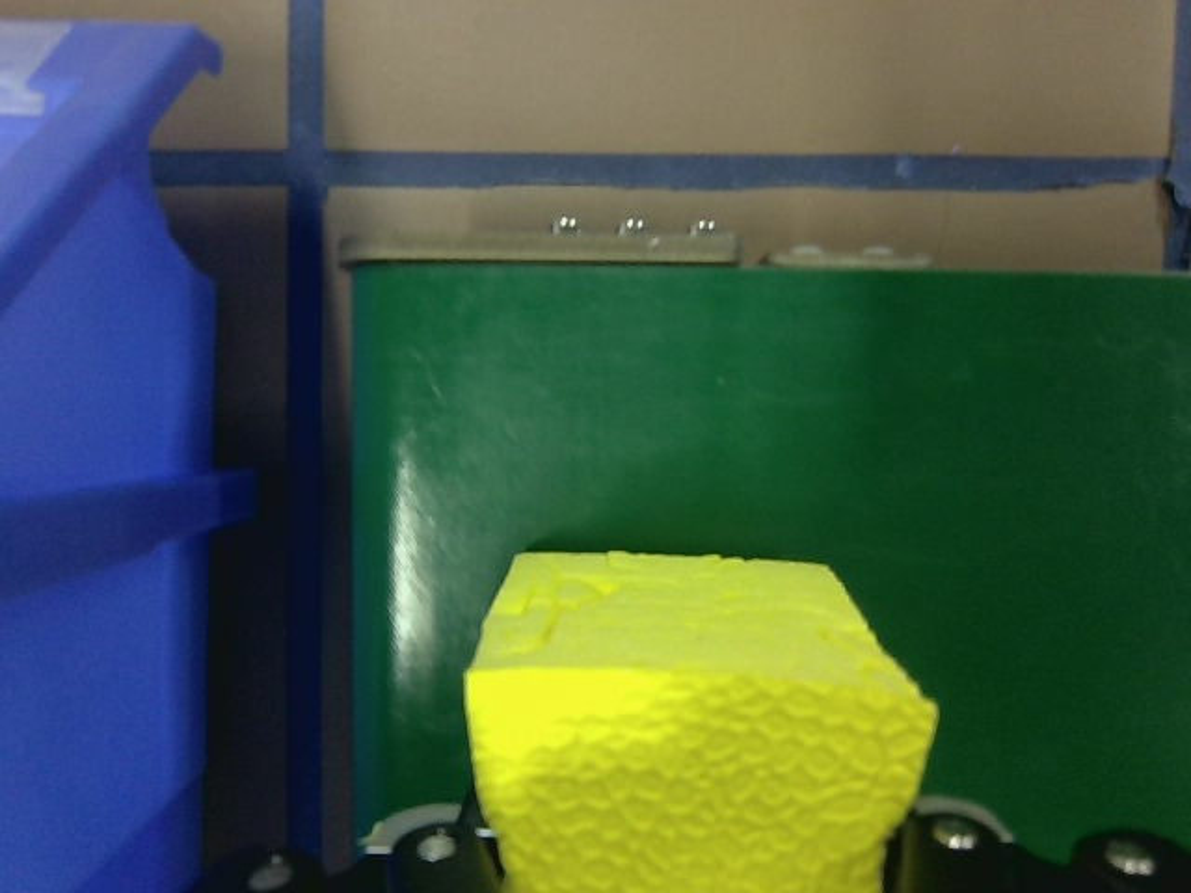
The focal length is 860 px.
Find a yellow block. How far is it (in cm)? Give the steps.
Position in the image: (693, 724)
Edge pixels: (469, 722), (935, 722)
Span in the image = 935 − 469 = 466 px
Actual span ≈ 6.8 cm
Distance from the camera = focal length × actual span ÷ span in the image = 860 × 6.8 ÷ 466 = 12.5 cm
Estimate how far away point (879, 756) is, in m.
0.12
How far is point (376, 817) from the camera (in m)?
0.18
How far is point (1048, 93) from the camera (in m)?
0.23
